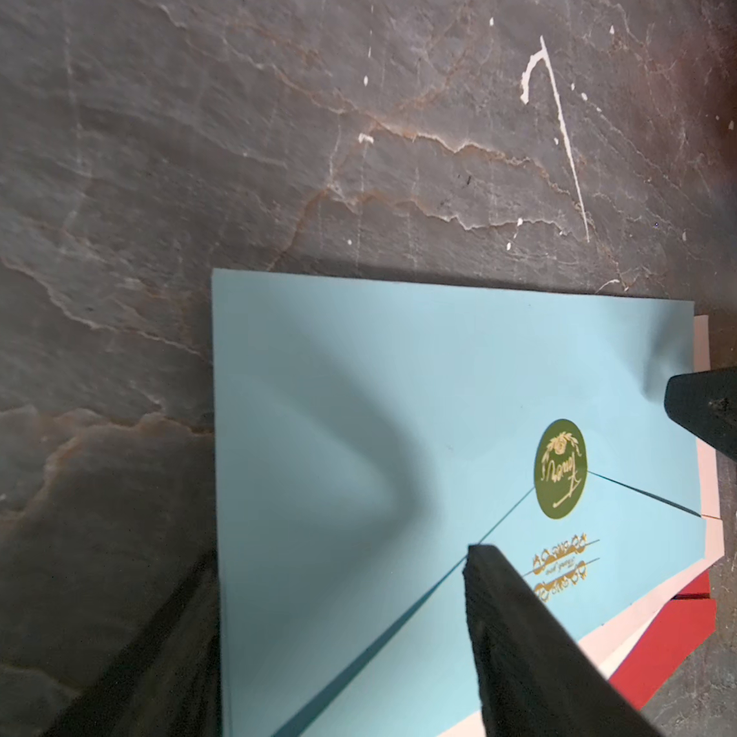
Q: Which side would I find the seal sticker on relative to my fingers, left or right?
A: right
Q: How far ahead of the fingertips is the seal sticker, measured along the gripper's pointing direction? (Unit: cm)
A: Estimated 5.2 centimetres.
